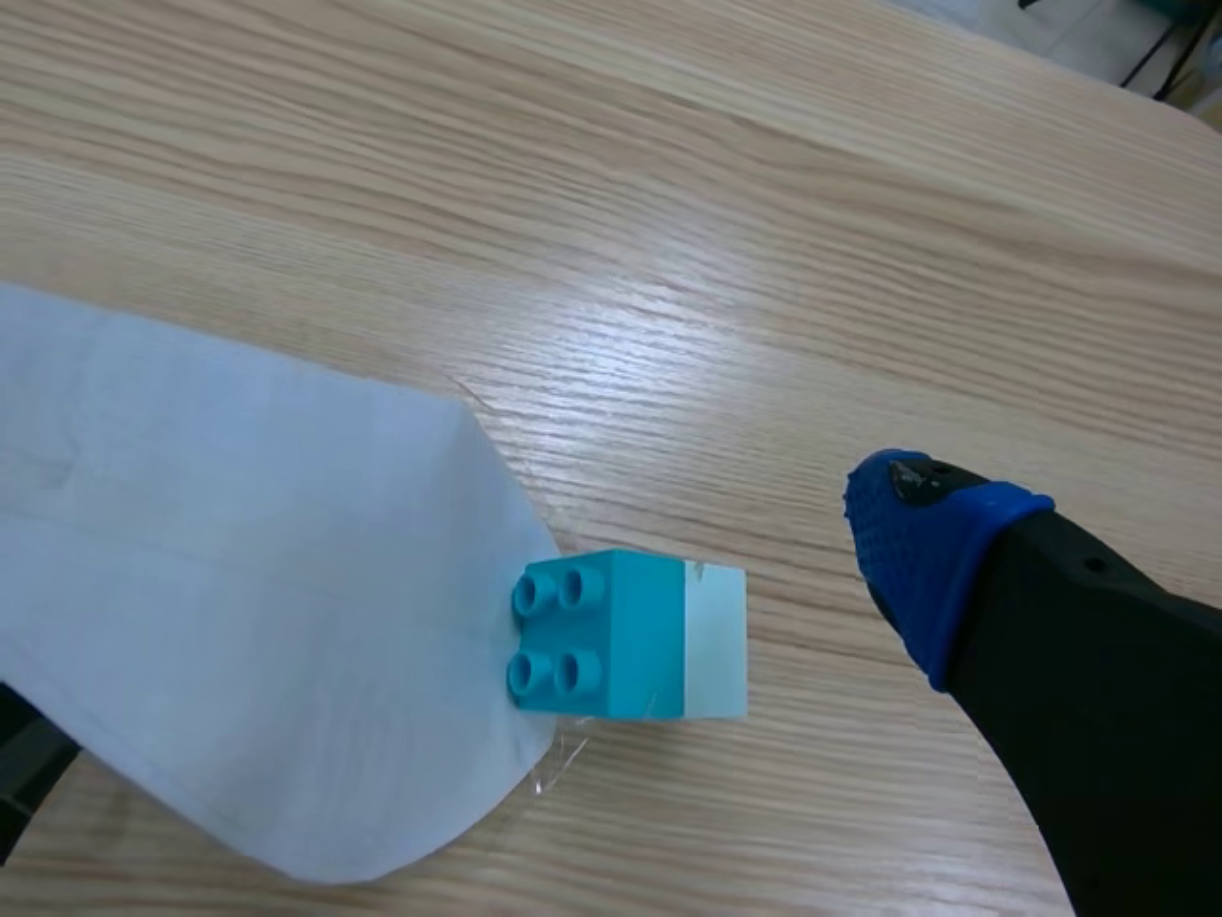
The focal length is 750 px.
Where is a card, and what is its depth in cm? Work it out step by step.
Pixel: (231, 575)
Edge pixels: (196, 824), (314, 366)
Span in pixels = sqrt((314 - 196)^2 + (824 - 366)^2) = 473 px
True span ≈ 10.1 cm
Depth = focal length * true span / span in pixels = 750 * 10.1 / 473 = 16.0 cm
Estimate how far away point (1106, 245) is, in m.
0.28
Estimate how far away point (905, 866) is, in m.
0.19
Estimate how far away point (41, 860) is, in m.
0.15
